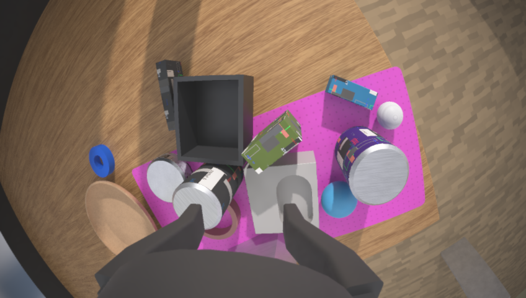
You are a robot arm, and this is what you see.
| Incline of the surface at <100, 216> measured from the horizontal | 23 degrees |
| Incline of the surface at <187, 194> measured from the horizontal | 0 degrees |
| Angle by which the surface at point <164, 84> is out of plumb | 90 degrees |
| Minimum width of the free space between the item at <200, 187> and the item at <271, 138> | 5 centimetres |
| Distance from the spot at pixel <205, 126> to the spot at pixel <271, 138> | 15 centimetres |
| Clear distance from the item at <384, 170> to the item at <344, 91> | 3 centimetres |
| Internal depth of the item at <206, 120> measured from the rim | 6 centimetres |
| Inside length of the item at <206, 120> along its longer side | 10 centimetres |
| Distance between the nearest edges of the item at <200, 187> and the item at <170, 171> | 2 centimetres |
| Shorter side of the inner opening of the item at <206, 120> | 8 centimetres |
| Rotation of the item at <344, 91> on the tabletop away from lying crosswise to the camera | 17 degrees |
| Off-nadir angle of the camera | 18 degrees |
